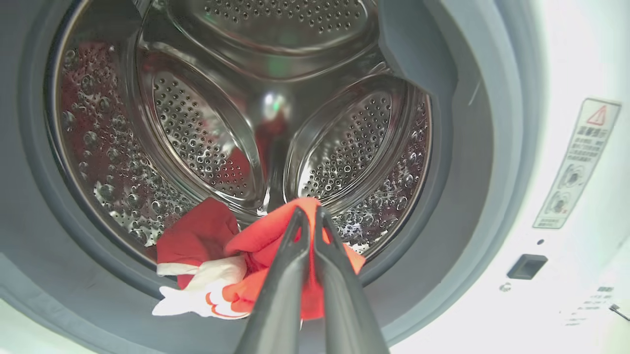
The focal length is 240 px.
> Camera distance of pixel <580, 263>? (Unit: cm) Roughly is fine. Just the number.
14
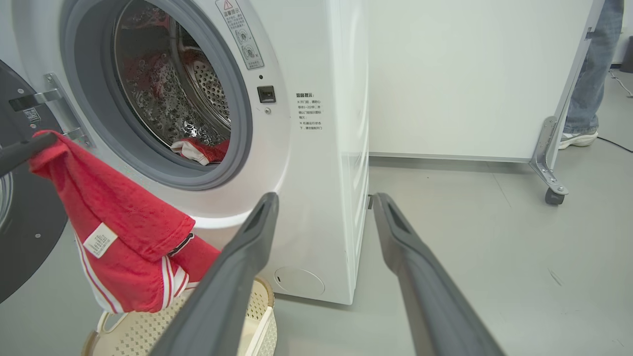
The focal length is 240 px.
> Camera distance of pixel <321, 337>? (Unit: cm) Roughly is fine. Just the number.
49
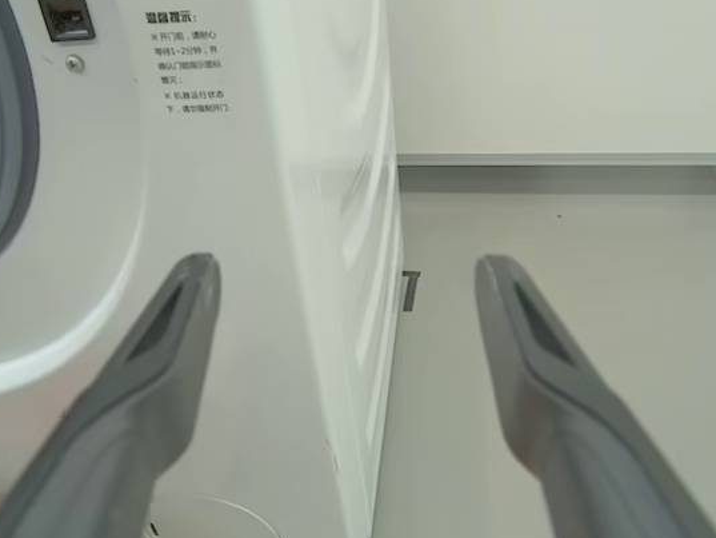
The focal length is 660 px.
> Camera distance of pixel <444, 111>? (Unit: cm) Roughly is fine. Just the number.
89
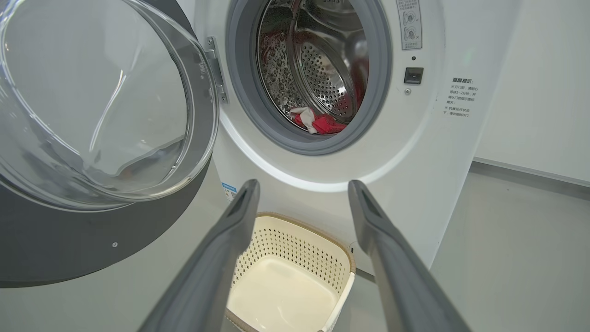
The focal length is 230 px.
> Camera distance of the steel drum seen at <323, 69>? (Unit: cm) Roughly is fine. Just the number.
72
